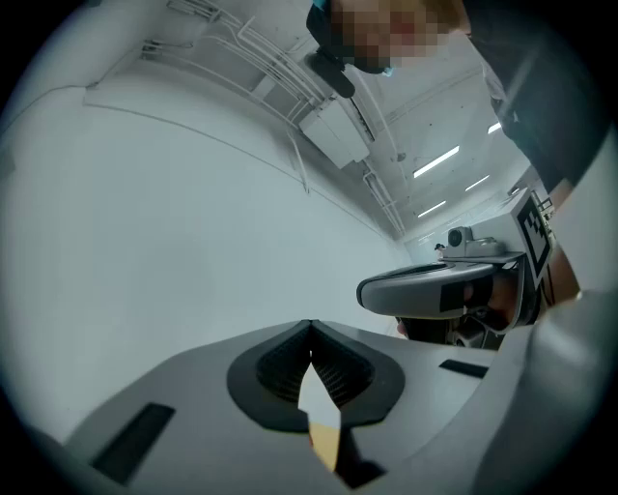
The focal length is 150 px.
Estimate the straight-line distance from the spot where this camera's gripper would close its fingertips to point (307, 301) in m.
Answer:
0.605

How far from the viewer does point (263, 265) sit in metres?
0.587

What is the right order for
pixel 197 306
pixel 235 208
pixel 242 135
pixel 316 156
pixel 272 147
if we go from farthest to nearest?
pixel 316 156 → pixel 272 147 → pixel 242 135 → pixel 235 208 → pixel 197 306

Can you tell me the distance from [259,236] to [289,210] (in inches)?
13.21

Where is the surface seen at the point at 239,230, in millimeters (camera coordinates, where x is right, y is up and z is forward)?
(-287, 76, 572)

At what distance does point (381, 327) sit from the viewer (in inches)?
46.87

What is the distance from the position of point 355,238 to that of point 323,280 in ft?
3.172

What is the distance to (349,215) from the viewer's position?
1.860 m

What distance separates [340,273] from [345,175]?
96.34 inches

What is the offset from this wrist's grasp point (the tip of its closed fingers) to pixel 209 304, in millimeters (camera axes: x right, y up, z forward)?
(-311, -114, 267)

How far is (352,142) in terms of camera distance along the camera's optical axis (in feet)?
5.386

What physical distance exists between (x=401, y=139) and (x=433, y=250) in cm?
532.7

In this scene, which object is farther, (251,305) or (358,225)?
(358,225)

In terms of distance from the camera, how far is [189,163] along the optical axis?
489 millimetres

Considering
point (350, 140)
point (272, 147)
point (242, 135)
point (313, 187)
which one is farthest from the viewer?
point (350, 140)

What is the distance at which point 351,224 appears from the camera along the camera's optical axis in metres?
1.765

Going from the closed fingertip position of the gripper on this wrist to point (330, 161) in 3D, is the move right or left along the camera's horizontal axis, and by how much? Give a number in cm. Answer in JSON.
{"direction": "right", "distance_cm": 37.6}

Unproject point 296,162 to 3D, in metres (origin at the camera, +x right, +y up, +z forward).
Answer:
(-0.124, 0.879, 1.363)

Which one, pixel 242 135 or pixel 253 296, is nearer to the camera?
pixel 253 296

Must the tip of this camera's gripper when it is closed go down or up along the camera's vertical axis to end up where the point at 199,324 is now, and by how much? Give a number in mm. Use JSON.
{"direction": "down", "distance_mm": 162}

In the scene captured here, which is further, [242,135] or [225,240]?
[242,135]

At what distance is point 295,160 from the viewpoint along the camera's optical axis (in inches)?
53.80

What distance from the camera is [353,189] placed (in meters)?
3.147

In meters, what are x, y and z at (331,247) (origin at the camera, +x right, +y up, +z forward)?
(0.172, 0.014, 1.099)

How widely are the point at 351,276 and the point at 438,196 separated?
613.5cm

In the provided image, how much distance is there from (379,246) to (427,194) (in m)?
3.850

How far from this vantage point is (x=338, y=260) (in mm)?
1087
